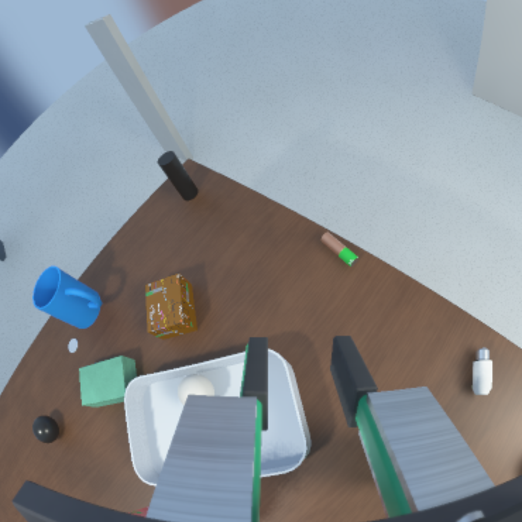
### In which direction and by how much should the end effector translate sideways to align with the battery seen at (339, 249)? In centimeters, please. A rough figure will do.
Right 7 centimeters

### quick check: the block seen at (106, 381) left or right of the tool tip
Left

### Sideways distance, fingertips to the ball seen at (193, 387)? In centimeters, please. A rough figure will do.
Left 9 centimeters

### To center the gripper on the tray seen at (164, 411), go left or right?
Left

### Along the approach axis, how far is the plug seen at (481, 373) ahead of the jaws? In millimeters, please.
123 millimeters

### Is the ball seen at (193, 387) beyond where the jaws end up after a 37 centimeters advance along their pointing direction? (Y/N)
N

